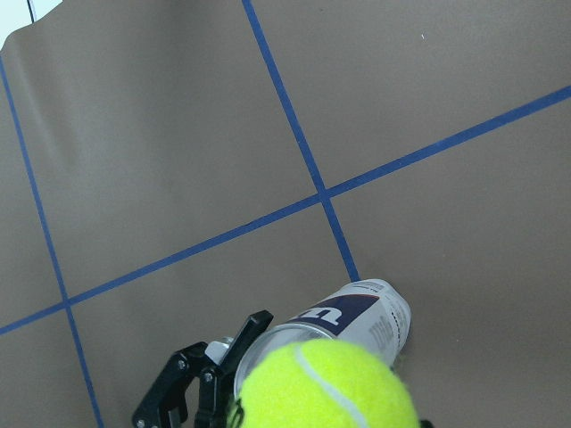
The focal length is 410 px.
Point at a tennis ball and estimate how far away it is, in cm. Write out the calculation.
Location: (318, 382)
Opposite edges: (243, 383), (401, 383)
Size in the image = 401 − 243 = 158 px
Physical size ≈ 5.2 cm
Depth = focal length × physical size / size in the image = 410 × 5.2 / 158 = 13.5 cm
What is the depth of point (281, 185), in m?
0.456
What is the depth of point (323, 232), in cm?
43.9
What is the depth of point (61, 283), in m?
0.575
